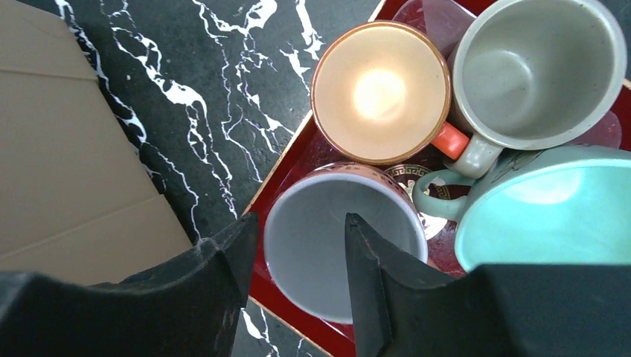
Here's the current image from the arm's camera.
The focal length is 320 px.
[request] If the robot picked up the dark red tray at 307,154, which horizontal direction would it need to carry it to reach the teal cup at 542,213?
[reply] right
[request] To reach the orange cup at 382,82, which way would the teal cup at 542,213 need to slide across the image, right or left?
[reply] left
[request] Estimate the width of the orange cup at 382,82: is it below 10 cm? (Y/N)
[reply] Y
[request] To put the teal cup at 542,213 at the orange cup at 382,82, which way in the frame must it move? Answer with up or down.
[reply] up
